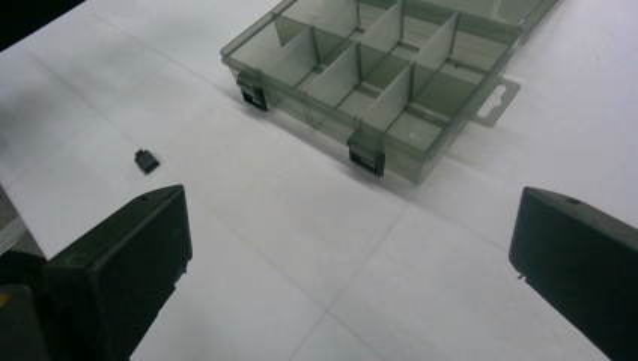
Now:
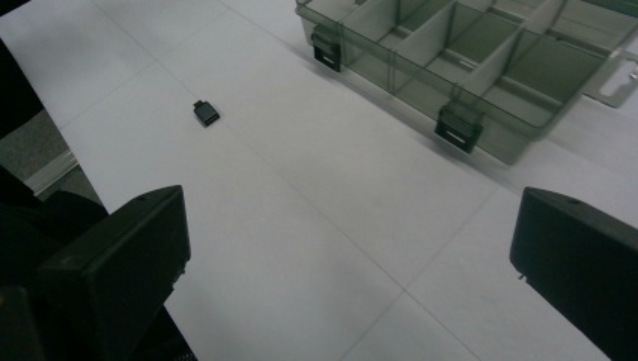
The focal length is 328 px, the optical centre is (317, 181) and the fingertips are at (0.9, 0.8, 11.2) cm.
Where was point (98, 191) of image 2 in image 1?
[42, 247]
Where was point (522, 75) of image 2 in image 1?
[426, 101]
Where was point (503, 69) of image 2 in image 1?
[408, 98]
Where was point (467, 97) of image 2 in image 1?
[366, 129]
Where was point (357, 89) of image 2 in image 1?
[284, 126]
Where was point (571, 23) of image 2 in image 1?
[465, 51]
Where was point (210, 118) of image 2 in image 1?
[150, 166]
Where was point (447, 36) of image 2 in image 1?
[360, 71]
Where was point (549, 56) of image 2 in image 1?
[444, 83]
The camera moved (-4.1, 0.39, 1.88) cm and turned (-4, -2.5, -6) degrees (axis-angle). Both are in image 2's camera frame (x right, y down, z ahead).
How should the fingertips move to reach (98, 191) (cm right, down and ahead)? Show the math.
In image 1: (42, 247)
Lens distortion: small
Corrected for the turn = (42, 247) rotated by (4, 2.5, 6) degrees = (64, 195)
Disparity in x = 64 − 98 = -34 px
Pixels from centre = 64 − 317 = -253 px
Depth = (focal length × move right − pixels from centre × move ahead) ÷ disparity = (328 × (-4.1) − (-253) × 1.88) ÷ (-34) = (-1344.8 − (-475.64)) ÷ (-34) = -869.16 ÷ (-34) = 25.6 cm
Right of the camera ≈ -17.3 cm
Down from the camera ≈ 0.8 cm
Offset = (right, down, depth) − fingertips = (-17.3, 0.8, 25.6) − (0.9, 0.8, 11.2) = (-18.2, 0.0, 14.4) cm
Would closing now pinch that exact spot? no
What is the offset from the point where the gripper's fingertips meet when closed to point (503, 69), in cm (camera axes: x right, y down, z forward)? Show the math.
In image 1: (408, 98)
Lens distortion: small
Corrected for the turn = (408, 98) rotated by (4, 2.5, 6) degrees = (435, 83)
Disparity in x = 435 − 503 = -68 px
Pixels from centre = 435 − 317 = 118 px
Depth = (focal length × move right − pixels from centre × move ahead) ÷ disparity = (328 × (-4.1) − 118 × 1.88) ÷ (-68) = (-1344.8 − 221.84) ÷ (-68) = -1566.64 ÷ (-68) = 23.0 cm
Right of the camera = (x − centre x) × depth ÷ focal length = (503 − 317) × 23.0 ÷ 328 = 13.0 cm
Down from the camera = (y − centre y) × depth ÷ focal length = (69 − 181) × 23.0 ÷ 328 = -7.9 cm
Offset = (right, down, depth) − fingertips = (13.0, -7.9, 23.0) − (0.9, 0.8, 11.2) = (12.1, -8.7, 11.8) cm
Would closing now pinch that exact spot? no
